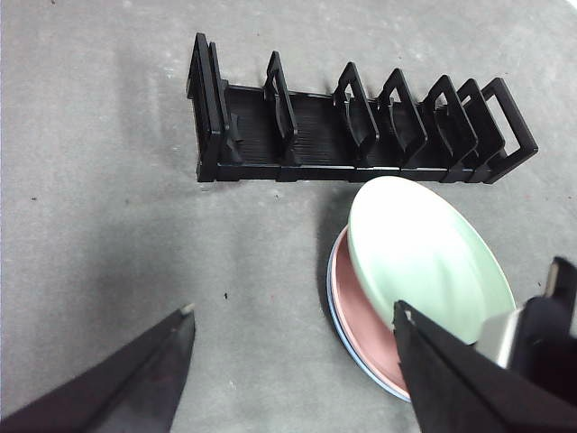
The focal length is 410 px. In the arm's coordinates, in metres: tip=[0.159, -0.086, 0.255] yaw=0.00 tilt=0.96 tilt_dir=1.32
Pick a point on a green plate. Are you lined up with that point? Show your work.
Green plate: at (419, 253)
Where the gripper would land if lowered vertically: (193, 414)
Error right in the image: about 0.197 m
Error up in the image: about 0.146 m
Image right, in the arm's axes = (cos(yaw), sin(yaw)) = (cos(0.00), sin(0.00)) = (1.000, 0.000)
Image up, in the arm's axes = (-sin(yaw), cos(yaw)) = (0.000, 1.000)
Move = error right * image right + error up * image up = 0.197 * (1.000, 0.000) + 0.146 * (0.000, 1.000) = (0.197, 0.146) m
Goal = tip + move = (0.159, -0.086) + (0.197, 0.146) = (0.356, 0.060) m
Length of the move = sqrt(0.197^2 + 0.146^2) = 0.245 m
Lined up (within 0.02 m)? 0.245 >= 0.02, so no
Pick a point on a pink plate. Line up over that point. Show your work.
Pink plate: at (356, 311)
Where the gripper would land if lowered vertically: (193, 414)
Error right in the image: about 0.139 m
Error up in the image: about 0.091 m
Image right, in the arm's axes = (cos(yaw), sin(yaw)) = (cos(0.00), sin(0.00)) = (1.000, 0.000)
Image up, in the arm's axes = (-sin(yaw), cos(yaw)) = (0.000, 1.000)
Move = error right * image right + error up * image up = 0.139 * (1.000, 0.000) + 0.091 * (0.000, 1.000) = (0.139, 0.091) m
Goal = tip + move = (0.159, -0.086) + (0.139, 0.091) = (0.298, 0.005) m
Length of the move = sqrt(0.139^2 + 0.091^2) = 0.166 m
Lined up before the move (within 0.02 m)? 0.166 >= 0.02, so no
